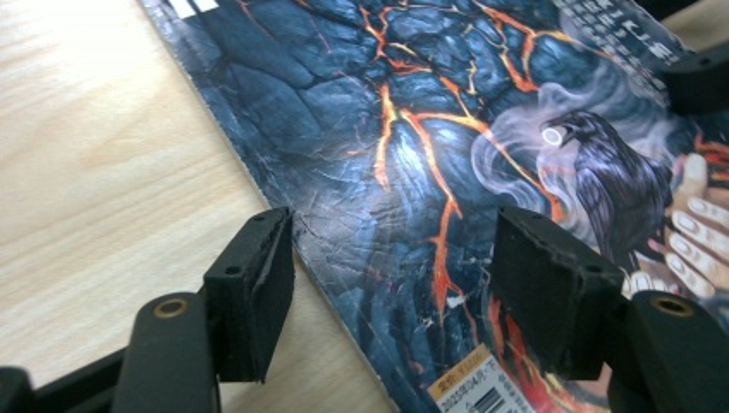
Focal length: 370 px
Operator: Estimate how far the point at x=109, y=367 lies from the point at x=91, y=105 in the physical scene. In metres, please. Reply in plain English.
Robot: The 3D distance between the point at x=91, y=105 and the point at x=109, y=367 comes to 0.102 meters.
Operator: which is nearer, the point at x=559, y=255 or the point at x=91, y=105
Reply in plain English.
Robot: Between the point at x=559, y=255 and the point at x=91, y=105, the one that comes first in depth is the point at x=559, y=255.
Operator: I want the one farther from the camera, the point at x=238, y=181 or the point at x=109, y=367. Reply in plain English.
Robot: Between the point at x=238, y=181 and the point at x=109, y=367, the greater distance from the camera belongs to the point at x=238, y=181.
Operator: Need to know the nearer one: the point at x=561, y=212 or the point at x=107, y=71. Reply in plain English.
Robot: Checking the point at x=561, y=212 against the point at x=107, y=71, the one with less depth is the point at x=561, y=212.
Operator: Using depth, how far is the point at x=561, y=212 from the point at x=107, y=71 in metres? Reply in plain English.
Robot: In the real scene, the point at x=561, y=212 and the point at x=107, y=71 are separated by 0.158 meters, point to point.
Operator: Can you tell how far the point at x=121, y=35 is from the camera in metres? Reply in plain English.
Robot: As far as I can tell, the point at x=121, y=35 is 0.138 meters from the camera.
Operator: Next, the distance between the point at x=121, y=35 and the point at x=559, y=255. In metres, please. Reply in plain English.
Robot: The estimated distance from the point at x=559, y=255 to the point at x=121, y=35 is 0.162 meters.
